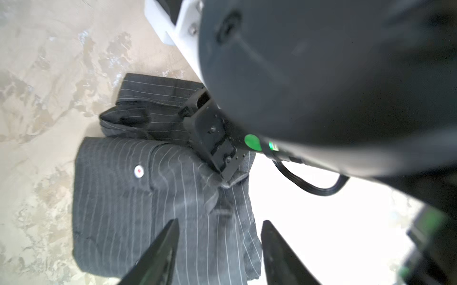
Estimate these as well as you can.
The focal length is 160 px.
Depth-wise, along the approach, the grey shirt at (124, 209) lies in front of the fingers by 7.9 cm.
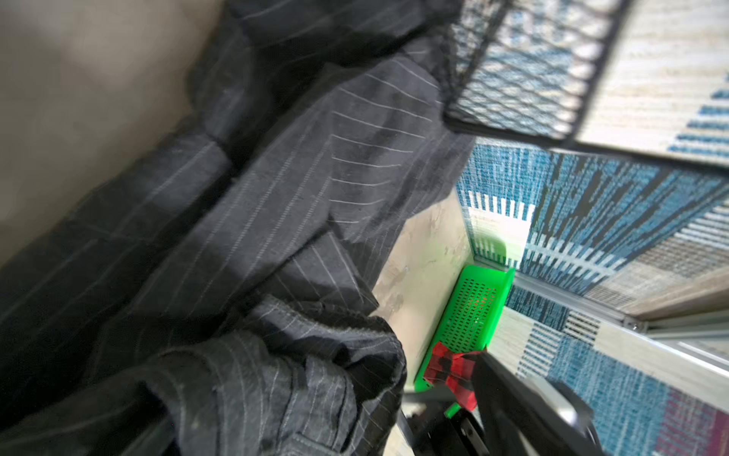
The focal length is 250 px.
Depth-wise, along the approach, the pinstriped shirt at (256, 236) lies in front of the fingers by 3.5 cm.
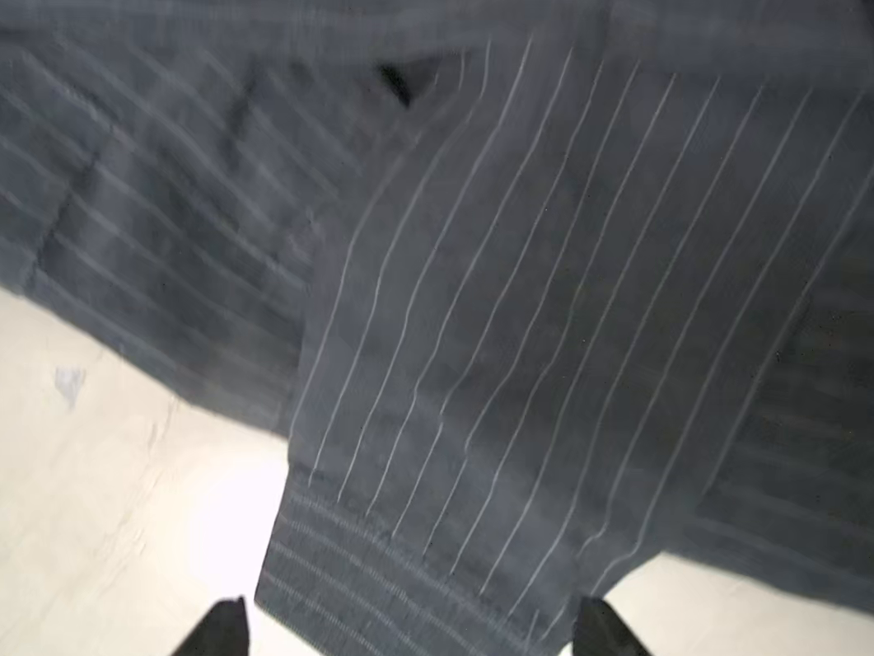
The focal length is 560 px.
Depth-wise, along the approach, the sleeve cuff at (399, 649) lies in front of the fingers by 5.9 cm.
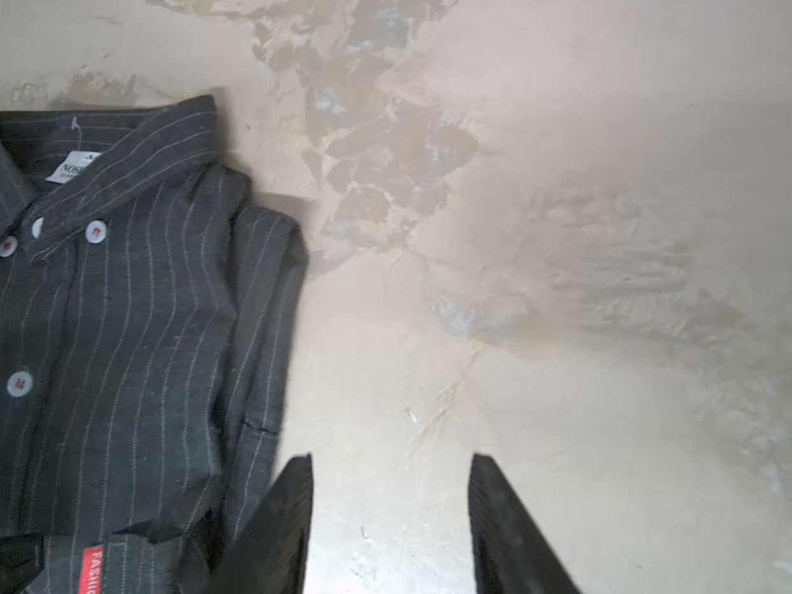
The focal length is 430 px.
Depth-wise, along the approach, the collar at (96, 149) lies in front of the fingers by 19.7 cm.
